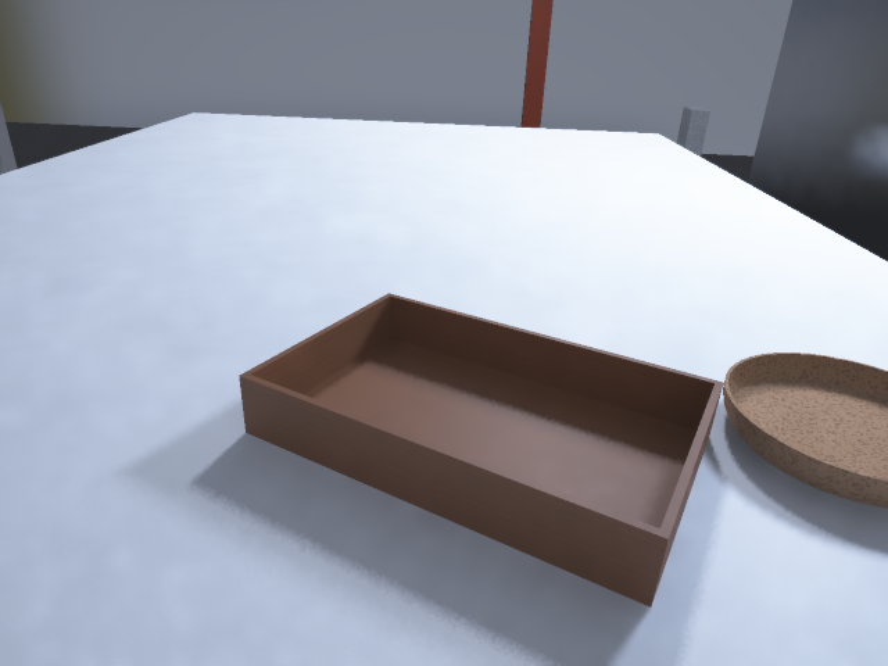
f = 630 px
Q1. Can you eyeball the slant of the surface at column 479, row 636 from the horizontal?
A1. About 0 degrees.

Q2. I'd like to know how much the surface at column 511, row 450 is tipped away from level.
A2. About 0 degrees.

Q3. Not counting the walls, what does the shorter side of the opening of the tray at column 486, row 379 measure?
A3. About 10.0 cm.

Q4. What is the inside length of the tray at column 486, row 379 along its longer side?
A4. About 16.2 cm.

